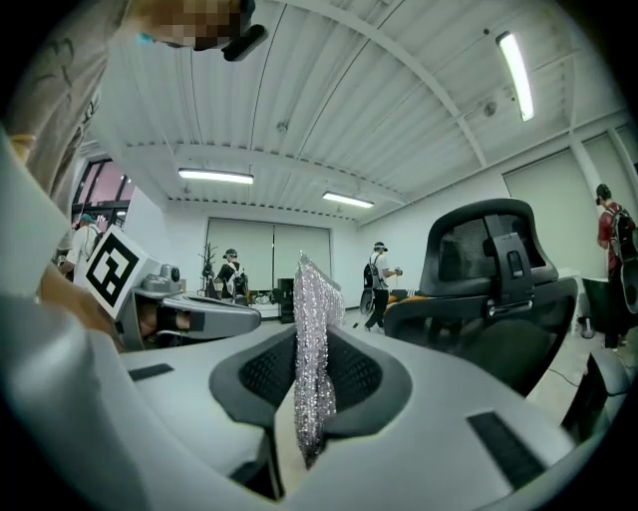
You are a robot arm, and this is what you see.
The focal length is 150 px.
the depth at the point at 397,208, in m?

3.40 m

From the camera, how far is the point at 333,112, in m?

1.37 m

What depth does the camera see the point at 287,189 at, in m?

3.00 m

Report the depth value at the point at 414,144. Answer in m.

1.73 m

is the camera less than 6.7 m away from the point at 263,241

Yes

